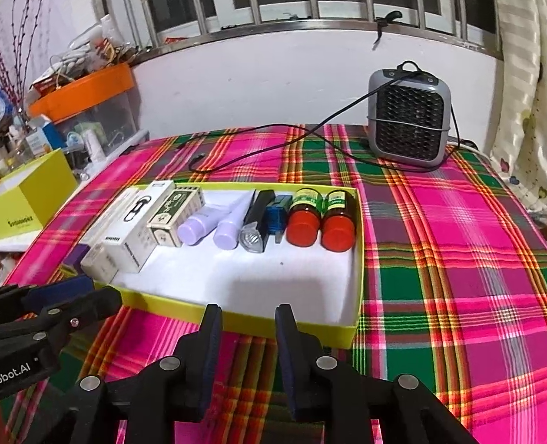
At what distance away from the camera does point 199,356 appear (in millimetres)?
80

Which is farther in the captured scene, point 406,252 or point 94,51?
point 94,51

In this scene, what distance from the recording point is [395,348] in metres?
0.160

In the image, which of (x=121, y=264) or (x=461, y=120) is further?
(x=461, y=120)

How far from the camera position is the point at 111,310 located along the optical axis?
13.8 cm

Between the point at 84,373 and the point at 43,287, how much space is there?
8.7cm

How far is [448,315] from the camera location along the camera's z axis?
171 mm

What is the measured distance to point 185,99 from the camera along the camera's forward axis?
657 millimetres

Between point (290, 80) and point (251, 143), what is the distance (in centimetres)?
28.3

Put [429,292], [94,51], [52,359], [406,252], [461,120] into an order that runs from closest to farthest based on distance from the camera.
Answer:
[52,359] → [429,292] → [406,252] → [94,51] → [461,120]

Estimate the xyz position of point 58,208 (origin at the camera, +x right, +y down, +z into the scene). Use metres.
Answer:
(-0.406, -0.036, 0.390)

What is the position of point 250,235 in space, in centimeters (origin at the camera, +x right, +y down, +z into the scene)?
(-2.0, 1.2, 23.2)

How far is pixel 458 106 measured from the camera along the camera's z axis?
568 mm

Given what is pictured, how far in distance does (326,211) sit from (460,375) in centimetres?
18.0

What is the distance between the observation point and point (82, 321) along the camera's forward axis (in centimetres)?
11.4

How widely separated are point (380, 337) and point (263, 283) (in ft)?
0.339

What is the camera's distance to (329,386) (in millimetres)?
67
